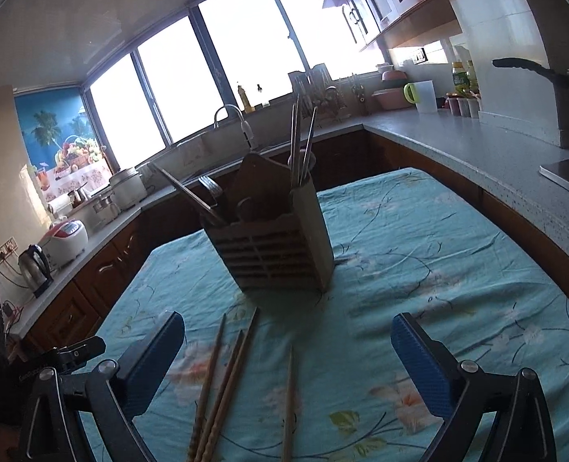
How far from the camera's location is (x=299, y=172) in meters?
0.299

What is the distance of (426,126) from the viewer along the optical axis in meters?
0.716

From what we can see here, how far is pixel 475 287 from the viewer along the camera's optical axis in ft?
0.702

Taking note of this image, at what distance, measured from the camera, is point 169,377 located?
0.260 m

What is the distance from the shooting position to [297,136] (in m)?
0.272

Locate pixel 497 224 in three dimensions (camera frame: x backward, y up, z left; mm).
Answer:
(-309, 16, -357)

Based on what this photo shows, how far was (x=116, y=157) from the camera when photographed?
6.620 ft

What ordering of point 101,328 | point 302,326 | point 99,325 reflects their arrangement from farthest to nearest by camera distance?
point 99,325, point 101,328, point 302,326

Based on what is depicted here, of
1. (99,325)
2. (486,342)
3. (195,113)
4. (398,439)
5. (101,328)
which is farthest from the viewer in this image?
(195,113)

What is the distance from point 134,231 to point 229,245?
1313 millimetres

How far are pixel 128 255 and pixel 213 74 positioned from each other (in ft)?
4.932

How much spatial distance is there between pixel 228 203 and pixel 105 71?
2.554m

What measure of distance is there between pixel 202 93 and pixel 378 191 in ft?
6.121

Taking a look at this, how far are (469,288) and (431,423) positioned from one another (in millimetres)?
156

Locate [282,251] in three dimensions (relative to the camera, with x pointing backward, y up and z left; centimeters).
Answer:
(-30.5, -2.5, 0.2)

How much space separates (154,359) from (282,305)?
256 millimetres

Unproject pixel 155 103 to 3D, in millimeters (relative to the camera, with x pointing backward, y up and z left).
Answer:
(-1795, 1135, 1134)

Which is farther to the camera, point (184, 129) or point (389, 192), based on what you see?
point (184, 129)

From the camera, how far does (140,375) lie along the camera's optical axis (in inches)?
2.49

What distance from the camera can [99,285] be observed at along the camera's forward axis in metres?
0.986

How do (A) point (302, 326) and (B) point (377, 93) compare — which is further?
(B) point (377, 93)

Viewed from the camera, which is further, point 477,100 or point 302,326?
point 477,100

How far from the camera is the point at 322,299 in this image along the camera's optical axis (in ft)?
1.001
